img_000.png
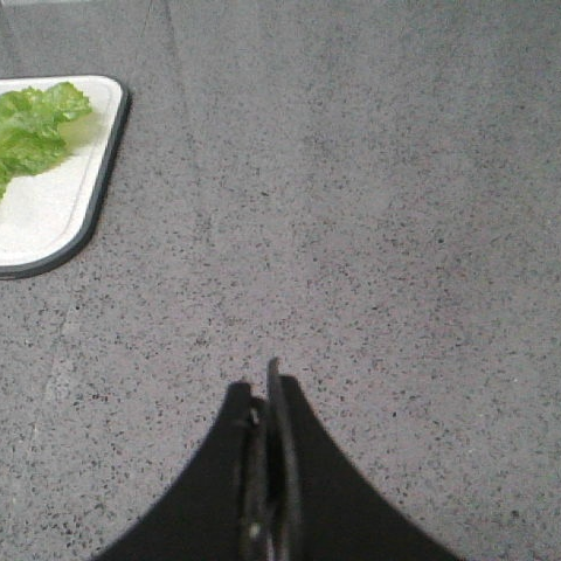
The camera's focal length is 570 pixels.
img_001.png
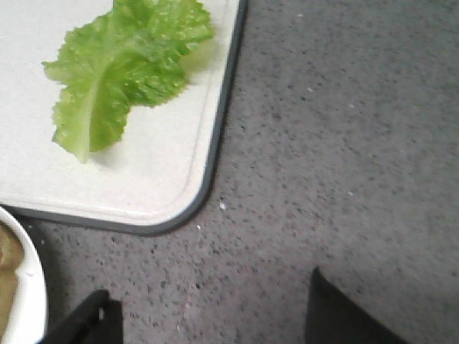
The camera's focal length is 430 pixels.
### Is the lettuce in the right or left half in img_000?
Left

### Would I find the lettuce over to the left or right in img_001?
Left

